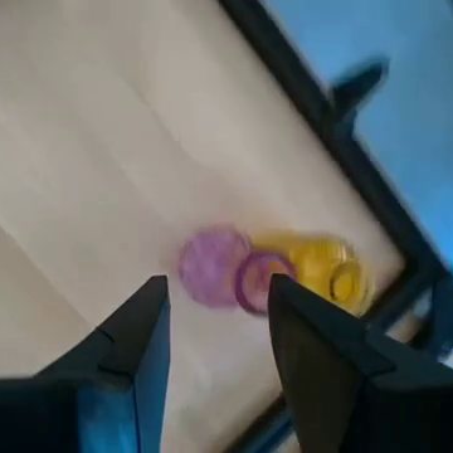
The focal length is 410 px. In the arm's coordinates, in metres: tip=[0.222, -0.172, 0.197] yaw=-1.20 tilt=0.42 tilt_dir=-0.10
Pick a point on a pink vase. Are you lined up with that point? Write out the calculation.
Pink vase: at (214, 266)
Spot straight below the gripper: (137, 256)
Offset right in the image: about 0.058 m
Offset up in the image: about -0.008 m
Image right, in the arm's axes = (cos(yaw), sin(yaw)) = (cos(-1.20), sin(-1.20)) = (0.362, -0.932)
Image up, in the arm's axes = (-sin(yaw), cos(yaw)) = (0.932, 0.362)
Move = offset right * image right + offset up * image up = 0.058 * (0.362, -0.932) + (-0.008) * (0.932, 0.362) = (0.014, -0.057) m
Target = tip + move = (0.222, -0.172) + (0.014, -0.057) = (0.236, -0.229) m
Distance to move = sqrt(0.014^2 + (-0.057)^2) = 0.059 m
Lined up (within 0.02 m)? 0.059 >= 0.02, so no
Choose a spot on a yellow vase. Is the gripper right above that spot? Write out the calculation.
Yellow vase: at (329, 272)
Spot straight below the gripper: (137, 256)
Offset right in the image: about 0.114 m
Offset up in the image: about -0.007 m
Image right, in the arm's axes = (cos(yaw), sin(yaw)) = (cos(-1.20), sin(-1.20)) = (0.362, -0.932)
Image up, in the arm's axes = (-sin(yaw), cos(yaw)) = (0.932, 0.362)
Move = offset right * image right + offset up * image up = 0.114 * (0.362, -0.932) + (-0.007) * (0.932, 0.362) = (0.035, -0.109) m
Target = tip + move = (0.222, -0.172) + (0.035, -0.109) = (0.257, -0.281) m
Distance to move = sqrt(0.035^2 + (-0.109)^2) = 0.114 m
Lined up (within 0.02 m)? 0.114 >= 0.02, so no
